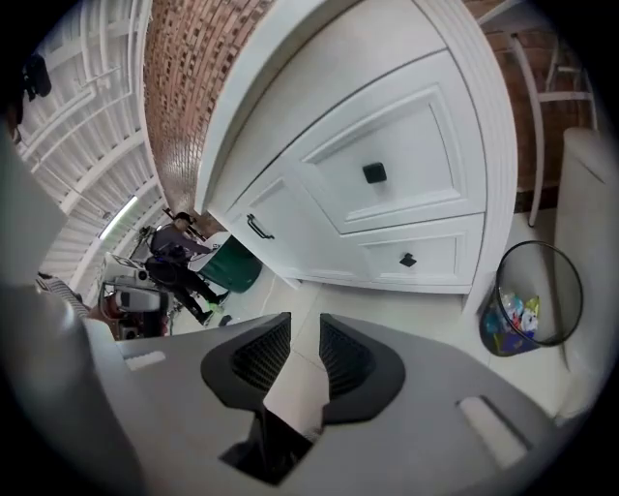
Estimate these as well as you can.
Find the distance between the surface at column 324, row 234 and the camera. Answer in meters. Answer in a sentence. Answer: Relative to the camera, the surface at column 324, row 234 sits at a depth of 0.392 meters.
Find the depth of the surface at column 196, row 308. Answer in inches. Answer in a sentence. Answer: The surface at column 196, row 308 is at a depth of 59.7 inches.
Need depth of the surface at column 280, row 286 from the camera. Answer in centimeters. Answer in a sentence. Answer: In camera coordinates, the surface at column 280, row 286 has a depth of 116.4 centimeters.
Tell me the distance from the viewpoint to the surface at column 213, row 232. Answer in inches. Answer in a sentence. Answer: Along the camera's viewing axis, the surface at column 213, row 232 is 116.9 inches out.
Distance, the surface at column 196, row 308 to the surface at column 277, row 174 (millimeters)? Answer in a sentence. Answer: The direct distance between the surface at column 196, row 308 and the surface at column 277, row 174 works out to 2063 millimeters.
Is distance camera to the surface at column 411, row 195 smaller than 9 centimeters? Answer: No.
